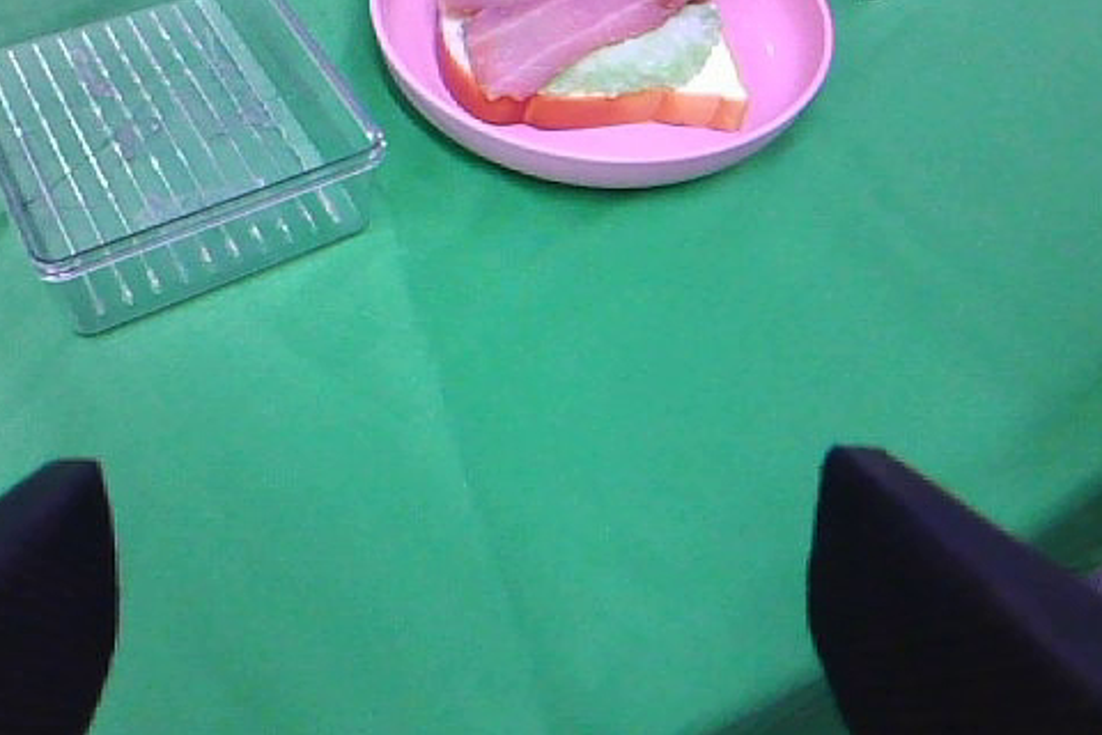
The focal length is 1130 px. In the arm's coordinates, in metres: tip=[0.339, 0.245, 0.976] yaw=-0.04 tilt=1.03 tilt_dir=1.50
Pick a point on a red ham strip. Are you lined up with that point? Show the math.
Red ham strip: at (526, 37)
Spot straight below the gripper: below the picture
Gap right in the picture ≈ 0.047 m
Gap up in the picture ≈ 0.328 m
Picture right, in the arm's axes = (cos(yaw), sin(yaw)) = (cos(-0.04), sin(-0.04)) = (0.999, -0.040)
Picture up, in the arm's axes = (-sin(yaw), cos(yaw)) = (0.040, 0.999)
Move = gap right · picture right + gap up · picture up = 0.047 · (0.999, -0.040) + 0.328 · (0.040, 0.999) = (0.060, 0.326) m
New position = tip + move = (0.339, 0.245) + (0.060, 0.326) = (0.399, 0.571) m
Length of the move = √(0.060² + 0.326²) = 0.331 m
Lined up (within 0.02 m)? 0.331 ≥ 0.02, so no
